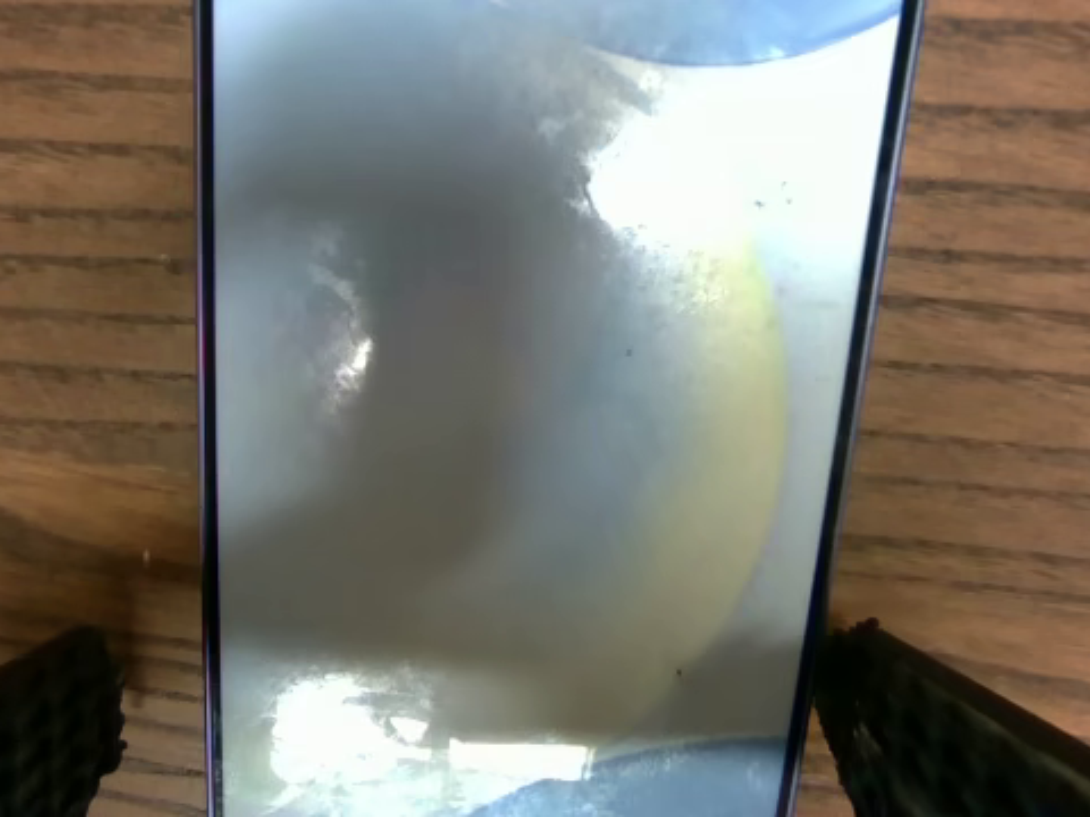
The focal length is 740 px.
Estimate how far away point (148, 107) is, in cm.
8.7
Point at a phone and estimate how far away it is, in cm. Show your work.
Position in the image: (546, 194)
Edge pixels: (203, 408), (857, 408)
Span in pixels = 857 − 203 = 654 px
Actual span ≈ 8.2 cm
Distance = focal length × actual span ÷ span in pixels = 740 × 8.2 ÷ 654 = 9.3 cm
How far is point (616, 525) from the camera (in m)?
0.09
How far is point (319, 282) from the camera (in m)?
0.09
